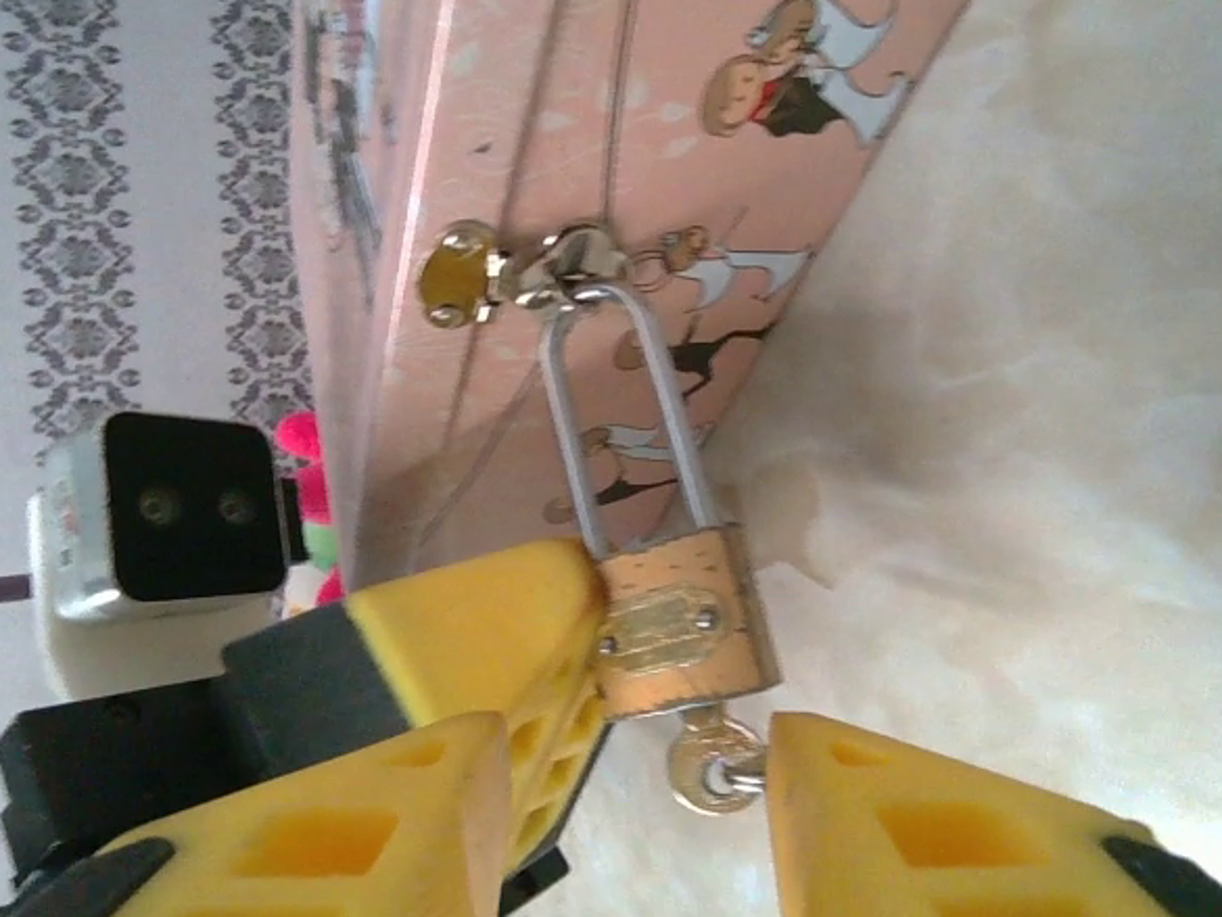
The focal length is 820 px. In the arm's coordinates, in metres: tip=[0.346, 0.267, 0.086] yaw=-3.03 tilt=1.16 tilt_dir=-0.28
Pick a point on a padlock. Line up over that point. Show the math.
Padlock: at (686, 623)
Spot straight below the gripper: (1060, 647)
Offset right in the image ≈ -0.018 m
Offset up in the image ≈ 0.006 m
Image right, in the arm's axes = (cos(yaw), sin(yaw)) = (cos(-3.03), sin(-3.03)) = (-0.994, -0.111)
Image up, in the arm's axes = (-sin(yaw), cos(yaw)) = (0.111, -0.994)
Move = offset right × image right + offset up × image up = -0.018 × (-0.994, -0.111) + 0.006 × (0.111, -0.994) = (0.019, -0.004) m
Goal = tip + move = (0.346, 0.267) + (0.019, -0.004) = (0.365, 0.263) m
Distance to move = √(0.019² + (-0.004)²) = 0.019 m
Lined up to begin with (within 0.02 m)? 0.019 < 0.02, so yes
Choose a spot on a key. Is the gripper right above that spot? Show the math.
Key: at (707, 769)
Spot straight below the gripper: (1060, 647)
Offset right in the image ≈ -0.014 m
Offset up in the image ≈ -0.014 m
Image right, in the arm's axes = (cos(yaw), sin(yaw)) = (cos(-3.03), sin(-3.03)) = (-0.994, -0.111)
Image up, in the arm's axes = (-sin(yaw), cos(yaw)) = (0.111, -0.994)
Move = offset right × image right + offset up × image up = -0.014 × (-0.994, -0.111) + (-0.014) × (0.111, -0.994) = (0.012, 0.015) m
Goal = tip + move = (0.346, 0.267) + (0.012, 0.015) = (0.358, 0.282) m
Distance to move = √(0.012² + 0.015²) = 0.019 m
Lined up (within 0.02 m)? 0.019 < 0.02, so yes
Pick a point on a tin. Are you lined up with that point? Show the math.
Tin: at (508, 184)
Spot straight below the gripper: (1060, 647)
Offset right in the image ≈ -0.041 m
Offset up in the image ≈ 0.070 m
Image right, in the arm's axes = (cos(yaw), sin(yaw)) = (cos(-3.03), sin(-3.03)) = (-0.994, -0.111)
Image up, in the arm's axes = (-sin(yaw), cos(yaw)) = (0.111, -0.994)
Move = offset right × image right + offset up × image up = -0.041 × (-0.994, -0.111) + 0.070 × (0.111, -0.994) = (0.049, -0.065) m
Goal = tip + move = (0.346, 0.267) + (0.049, -0.065) = (0.395, 0.202) m
Distance to move = √(0.049² + (-0.065)²) = 0.081 m
Lined up (within 0.02 m)? 0.081 ≥ 0.02, so no
